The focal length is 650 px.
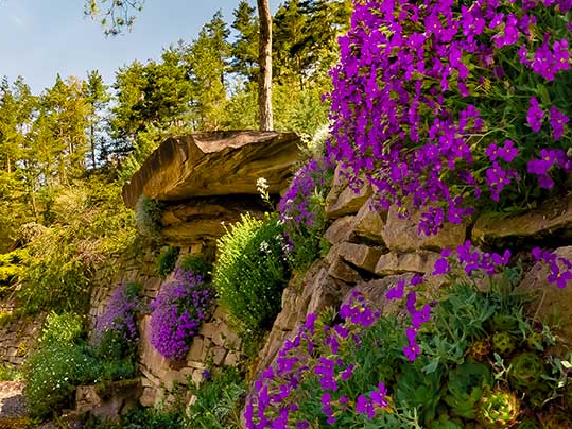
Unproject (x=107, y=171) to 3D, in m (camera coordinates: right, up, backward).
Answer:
(-6.50, 1.59, -23.08)

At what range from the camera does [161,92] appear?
80.4 ft

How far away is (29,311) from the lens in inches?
479

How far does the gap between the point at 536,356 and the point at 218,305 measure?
477 cm

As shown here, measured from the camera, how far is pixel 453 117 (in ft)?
8.16

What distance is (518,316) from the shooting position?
217cm

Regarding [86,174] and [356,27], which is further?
[86,174]

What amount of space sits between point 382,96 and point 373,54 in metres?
0.18

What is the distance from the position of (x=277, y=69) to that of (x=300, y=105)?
1446 centimetres

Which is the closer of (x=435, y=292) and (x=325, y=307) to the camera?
(x=435, y=292)

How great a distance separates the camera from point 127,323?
8434mm

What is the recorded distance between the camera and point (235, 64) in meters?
27.7

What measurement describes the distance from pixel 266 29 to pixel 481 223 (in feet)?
26.6

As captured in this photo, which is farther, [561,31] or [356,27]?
[356,27]

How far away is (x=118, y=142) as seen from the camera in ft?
92.3

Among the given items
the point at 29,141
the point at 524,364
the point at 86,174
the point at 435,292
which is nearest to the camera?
the point at 524,364

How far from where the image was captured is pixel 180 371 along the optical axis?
22.4ft

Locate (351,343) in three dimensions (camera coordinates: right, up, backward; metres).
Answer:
(0.25, -0.49, -2.56)

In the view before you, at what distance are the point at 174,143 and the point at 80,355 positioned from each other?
344 centimetres

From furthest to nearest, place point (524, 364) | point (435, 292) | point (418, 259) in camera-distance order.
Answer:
point (418, 259) > point (435, 292) > point (524, 364)

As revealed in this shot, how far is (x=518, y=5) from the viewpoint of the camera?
7.69 ft

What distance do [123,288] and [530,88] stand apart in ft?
24.9

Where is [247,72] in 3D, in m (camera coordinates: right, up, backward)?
(-1.62, 5.95, -26.56)
